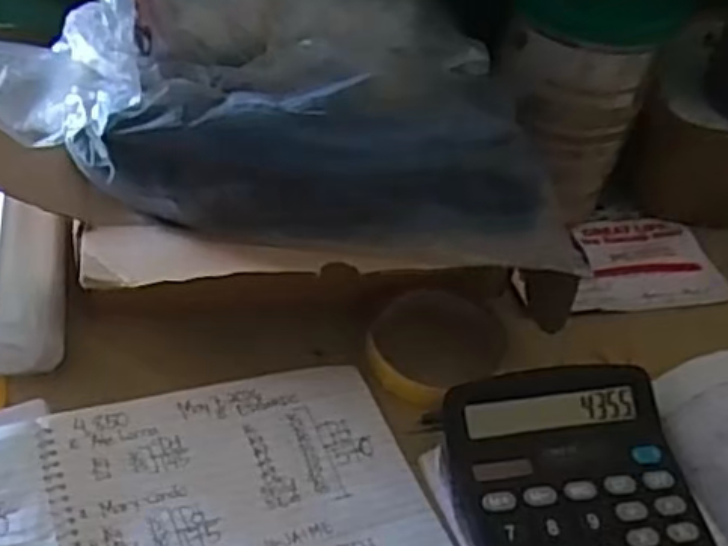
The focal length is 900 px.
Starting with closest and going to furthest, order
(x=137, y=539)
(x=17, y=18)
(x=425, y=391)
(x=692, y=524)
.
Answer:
(x=137, y=539), (x=692, y=524), (x=425, y=391), (x=17, y=18)

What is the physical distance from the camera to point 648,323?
23.69 inches

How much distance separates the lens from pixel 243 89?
0.489 m

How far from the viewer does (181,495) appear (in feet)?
1.465

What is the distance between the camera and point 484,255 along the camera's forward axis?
0.468 m

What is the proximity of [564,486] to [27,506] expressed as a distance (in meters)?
0.266

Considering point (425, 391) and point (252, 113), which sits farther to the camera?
point (425, 391)

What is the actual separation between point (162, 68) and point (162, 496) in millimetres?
230

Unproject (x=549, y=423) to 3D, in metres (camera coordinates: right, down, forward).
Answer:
(0.095, 0.078, 0.485)

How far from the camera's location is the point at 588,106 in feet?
1.853

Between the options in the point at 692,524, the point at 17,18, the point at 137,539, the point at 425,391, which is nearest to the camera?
the point at 137,539

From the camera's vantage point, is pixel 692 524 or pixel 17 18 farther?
pixel 17 18

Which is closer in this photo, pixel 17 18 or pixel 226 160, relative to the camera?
pixel 226 160

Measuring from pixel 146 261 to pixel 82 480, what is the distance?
0.115m

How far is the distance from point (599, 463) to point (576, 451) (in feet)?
0.040

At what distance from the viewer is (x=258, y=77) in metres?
0.495

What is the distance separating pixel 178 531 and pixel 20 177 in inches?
8.29

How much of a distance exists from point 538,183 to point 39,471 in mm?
301

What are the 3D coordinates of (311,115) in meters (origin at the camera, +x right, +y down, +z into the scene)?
(-0.028, -0.081, 0.463)

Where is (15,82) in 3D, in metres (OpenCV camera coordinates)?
(-0.193, -0.106, 0.482)

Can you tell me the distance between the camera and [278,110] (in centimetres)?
45.6

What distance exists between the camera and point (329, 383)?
20.28 inches

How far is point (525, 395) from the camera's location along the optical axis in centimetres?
48.6
